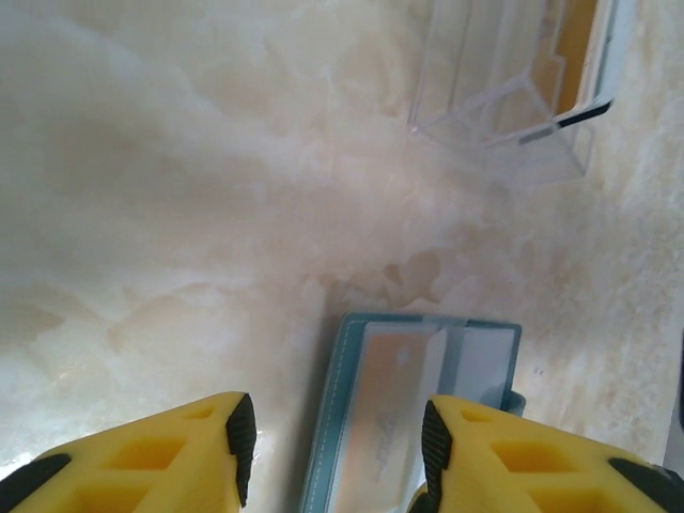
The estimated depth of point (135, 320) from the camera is 125 millimeters.
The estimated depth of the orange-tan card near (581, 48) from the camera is 147 millimeters.
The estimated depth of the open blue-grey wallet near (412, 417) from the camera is 200 millimeters.
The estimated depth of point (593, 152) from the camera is 308 millimeters.
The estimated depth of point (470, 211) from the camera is 222 millimeters.
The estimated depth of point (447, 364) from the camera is 211 millimeters.
